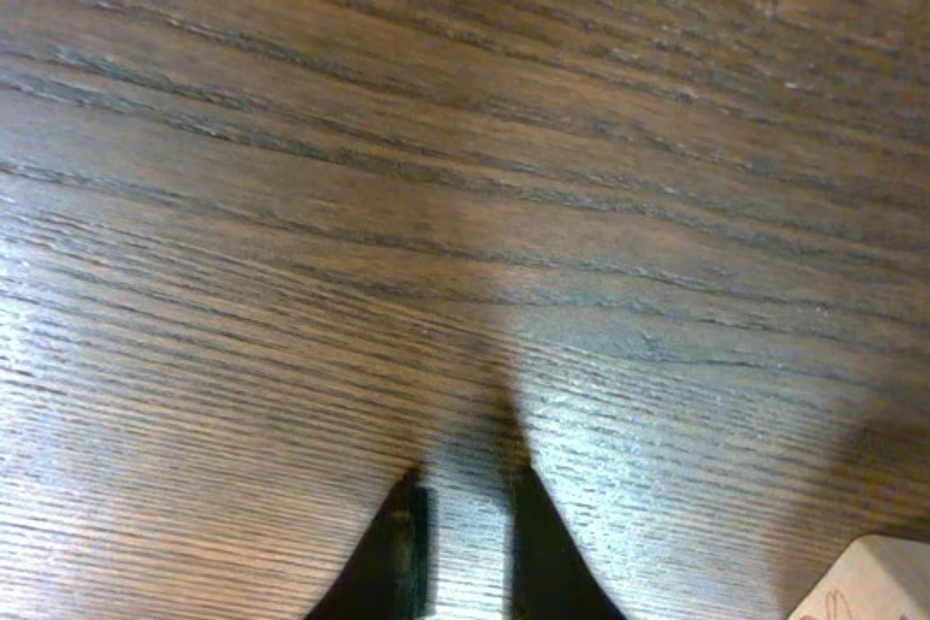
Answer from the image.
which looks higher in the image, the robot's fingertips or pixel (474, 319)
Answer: Pixel (474, 319).
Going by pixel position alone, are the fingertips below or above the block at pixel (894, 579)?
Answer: Above.
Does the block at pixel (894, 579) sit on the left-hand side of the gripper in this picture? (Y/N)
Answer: N.
